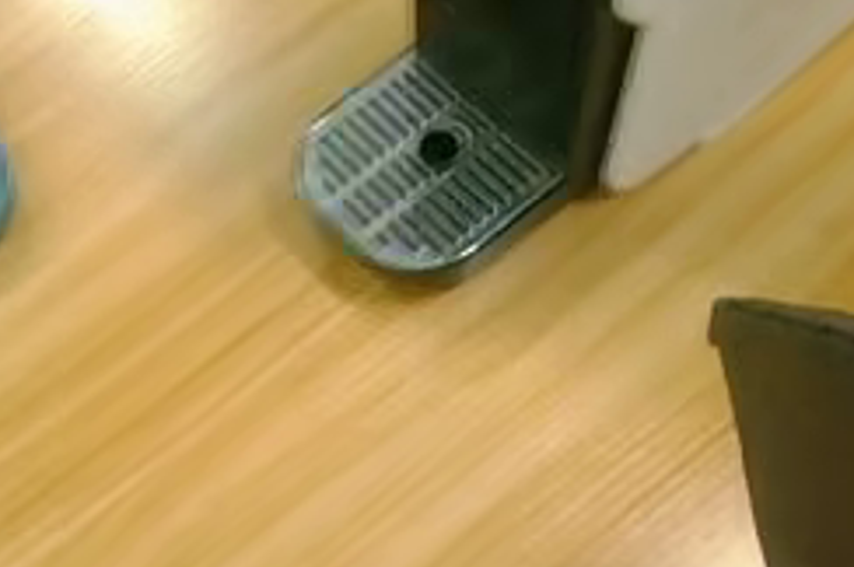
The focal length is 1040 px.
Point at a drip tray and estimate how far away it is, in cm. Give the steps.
Pixel: (414, 173)
Edges: (350, 249), (484, 115)
Size in pixels = sqrt((484 - 350)^2 + (249 - 115)^2) = 190 px
Physical size ≈ 7.4 cm
Depth = focal length * physical size / size in pixels = 1040 * 7.4 / 190 = 40.5 cm
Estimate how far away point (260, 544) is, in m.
0.362
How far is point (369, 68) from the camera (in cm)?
43.3
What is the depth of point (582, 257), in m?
0.392
